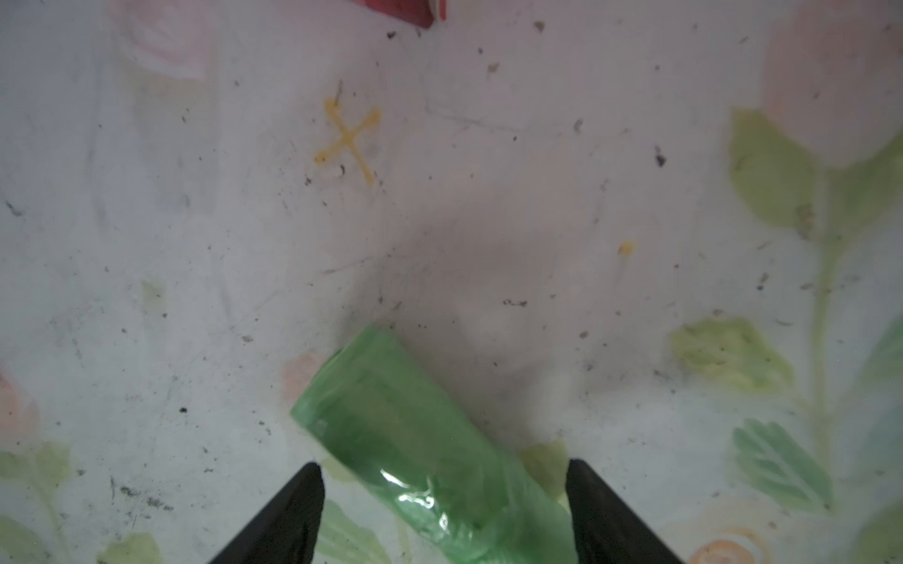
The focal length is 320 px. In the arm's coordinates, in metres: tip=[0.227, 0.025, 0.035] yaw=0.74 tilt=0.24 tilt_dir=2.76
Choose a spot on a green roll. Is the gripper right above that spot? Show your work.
Green roll: at (420, 449)
Going straight down, the gripper lands at: (445, 474)
Error right in the picture ≈ -0.007 m
Error up in the picture ≈ 0.010 m
Picture right, in the arm's axes = (cos(yaw), sin(yaw)) = (cos(0.74), sin(0.74)) = (0.738, 0.674)
Picture up, in the arm's axes = (-sin(yaw), cos(yaw)) = (-0.674, 0.738)
Move = error right * picture right + error up * picture up = -0.007 * (0.738, 0.674) + 0.010 * (-0.674, 0.738) = (-0.012, 0.003) m
Target = tip + move = (0.227, 0.025) + (-0.012, 0.003) = (0.215, 0.028) m
Length of the move = sqrt((-0.012)^2 + 0.003^2) = 0.012 m
Lined up (within 0.02 m)? 0.012 < 0.02, so yes
